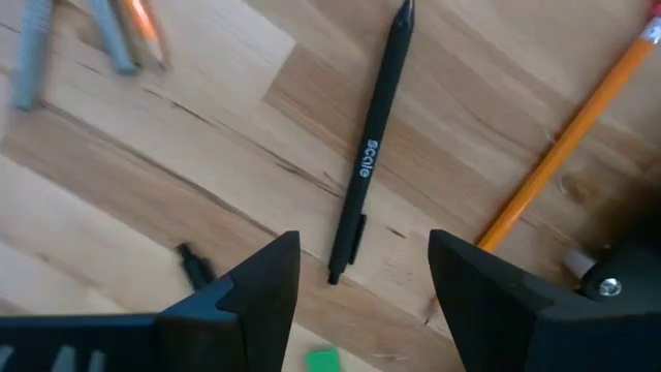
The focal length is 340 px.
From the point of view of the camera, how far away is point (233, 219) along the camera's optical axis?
180 mm

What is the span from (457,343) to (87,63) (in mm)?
192

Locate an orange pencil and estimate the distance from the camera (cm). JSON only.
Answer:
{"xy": [563, 146], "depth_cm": 16.0}

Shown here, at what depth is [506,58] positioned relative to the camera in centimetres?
15.4

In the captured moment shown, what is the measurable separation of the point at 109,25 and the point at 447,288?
174 mm

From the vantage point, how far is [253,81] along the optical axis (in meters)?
0.16

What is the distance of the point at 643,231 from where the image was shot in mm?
163

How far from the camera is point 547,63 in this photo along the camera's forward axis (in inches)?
6.08

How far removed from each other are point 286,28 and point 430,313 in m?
0.17

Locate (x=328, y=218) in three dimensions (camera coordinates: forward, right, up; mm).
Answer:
(179, -4, -17)

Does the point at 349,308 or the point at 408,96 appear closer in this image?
the point at 408,96

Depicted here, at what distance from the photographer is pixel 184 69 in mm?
157

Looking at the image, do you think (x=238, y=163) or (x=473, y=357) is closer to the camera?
(x=473, y=357)

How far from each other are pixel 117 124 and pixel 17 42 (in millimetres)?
54

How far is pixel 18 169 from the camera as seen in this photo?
17.3cm

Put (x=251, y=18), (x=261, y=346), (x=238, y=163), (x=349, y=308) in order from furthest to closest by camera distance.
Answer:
(x=349, y=308) > (x=238, y=163) > (x=251, y=18) > (x=261, y=346)

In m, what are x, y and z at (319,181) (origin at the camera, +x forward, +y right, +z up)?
(0.173, -0.008, 0.003)

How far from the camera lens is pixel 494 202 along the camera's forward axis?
0.576 ft
